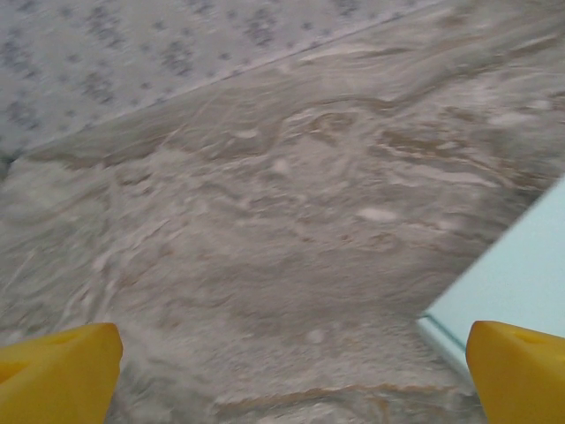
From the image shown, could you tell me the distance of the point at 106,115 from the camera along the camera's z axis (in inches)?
19.07

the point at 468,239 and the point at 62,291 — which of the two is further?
the point at 62,291

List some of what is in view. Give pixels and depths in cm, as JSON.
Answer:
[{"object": "box", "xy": [516, 283], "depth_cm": 20.9}]

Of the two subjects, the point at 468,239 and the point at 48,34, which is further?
the point at 48,34

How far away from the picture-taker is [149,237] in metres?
0.35

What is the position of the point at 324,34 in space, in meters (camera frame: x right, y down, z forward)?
(0.050, -0.238, 0.462)

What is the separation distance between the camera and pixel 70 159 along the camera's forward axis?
45.2cm

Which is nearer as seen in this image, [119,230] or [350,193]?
[350,193]

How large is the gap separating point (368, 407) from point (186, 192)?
0.26 metres

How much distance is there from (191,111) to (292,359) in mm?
327

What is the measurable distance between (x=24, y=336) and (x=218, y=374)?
206 mm

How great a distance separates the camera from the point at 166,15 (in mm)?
404

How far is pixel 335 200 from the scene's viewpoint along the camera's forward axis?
318 mm

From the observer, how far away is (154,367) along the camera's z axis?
0.28 metres

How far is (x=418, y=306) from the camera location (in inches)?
9.95

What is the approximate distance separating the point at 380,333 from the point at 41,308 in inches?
12.63

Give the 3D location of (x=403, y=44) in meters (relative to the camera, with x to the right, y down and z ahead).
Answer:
(0.139, -0.200, 0.410)

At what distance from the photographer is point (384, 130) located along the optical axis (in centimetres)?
34.8
